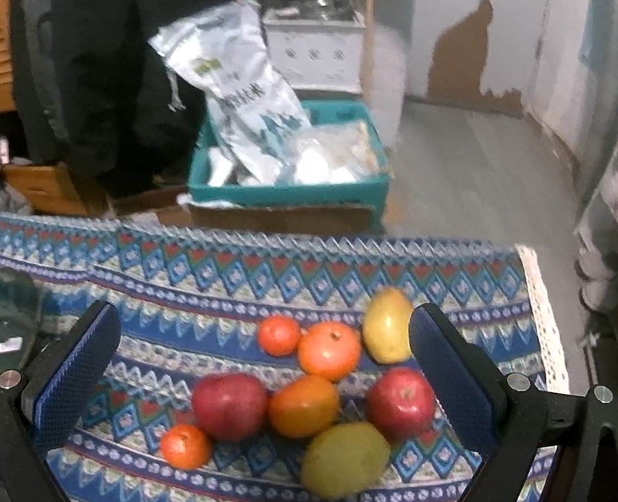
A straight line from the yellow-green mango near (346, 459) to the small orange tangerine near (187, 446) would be 5.4 inches long.
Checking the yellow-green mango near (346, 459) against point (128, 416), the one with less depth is the yellow-green mango near (346, 459).
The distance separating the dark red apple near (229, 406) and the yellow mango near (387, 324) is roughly 6.6 inches.
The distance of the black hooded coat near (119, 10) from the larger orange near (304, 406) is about 26.6 inches.
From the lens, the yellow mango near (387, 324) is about 13.5 inches away.
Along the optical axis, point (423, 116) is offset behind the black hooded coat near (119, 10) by 39.9 inches.
